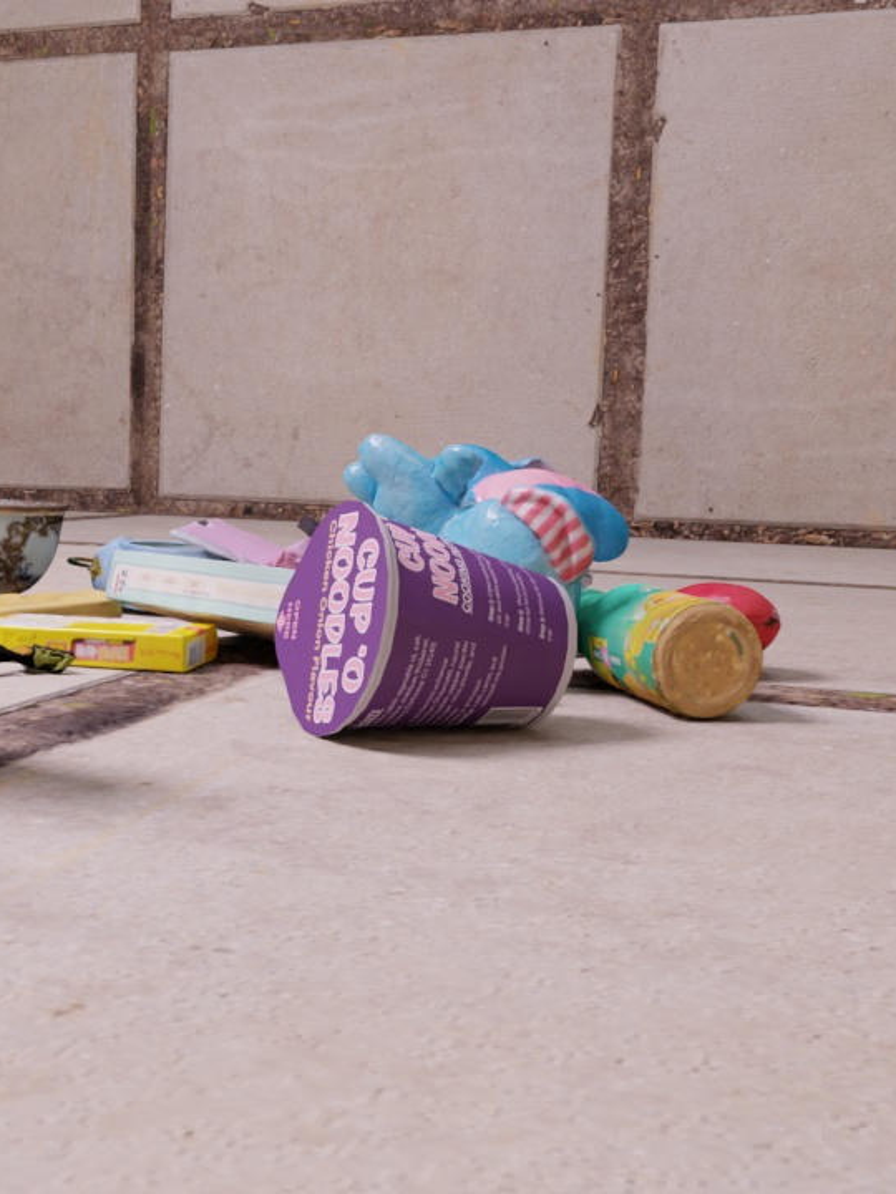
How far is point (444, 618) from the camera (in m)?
0.747
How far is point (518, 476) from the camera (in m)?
1.173
